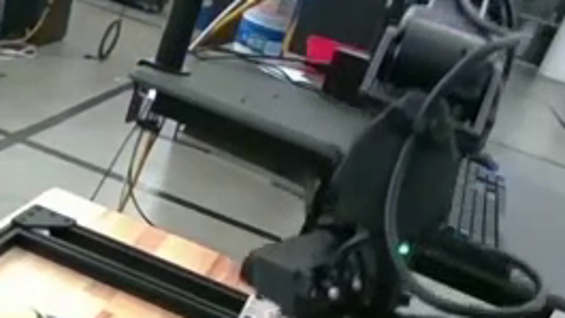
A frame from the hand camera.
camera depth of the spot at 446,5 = 56.5 cm
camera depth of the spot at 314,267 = 43.2 cm
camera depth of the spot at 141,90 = 111.9 cm
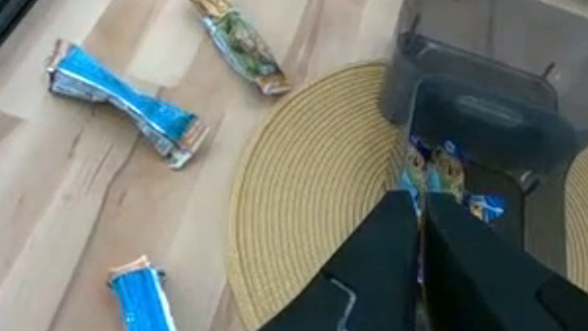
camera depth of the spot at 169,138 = 48.4 cm
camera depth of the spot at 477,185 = 51.2 cm
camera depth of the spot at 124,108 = 48.2 cm
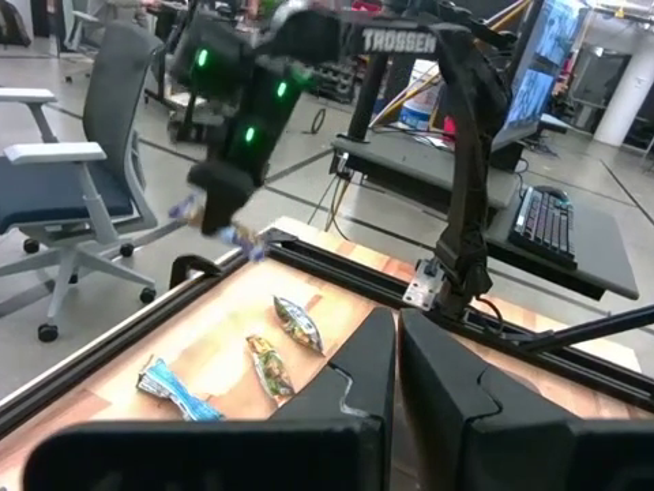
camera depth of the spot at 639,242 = 381.6 cm
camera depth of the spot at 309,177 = 363.3 cm
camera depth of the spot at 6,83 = 392.2 cm
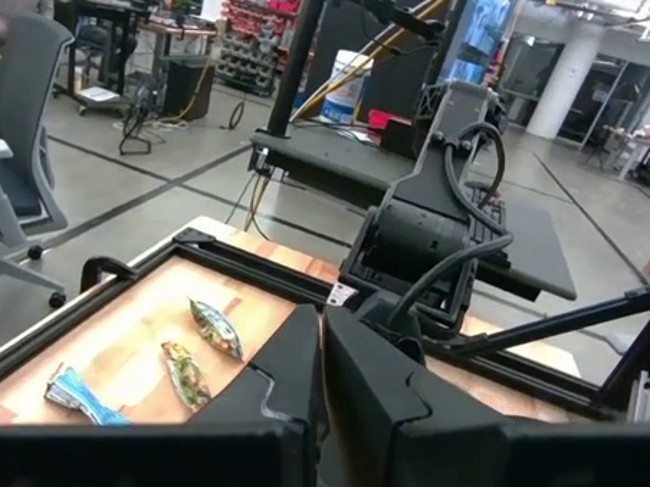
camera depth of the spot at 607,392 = 72.0 cm
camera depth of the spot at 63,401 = 45.9 cm
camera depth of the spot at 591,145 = 589.2 cm
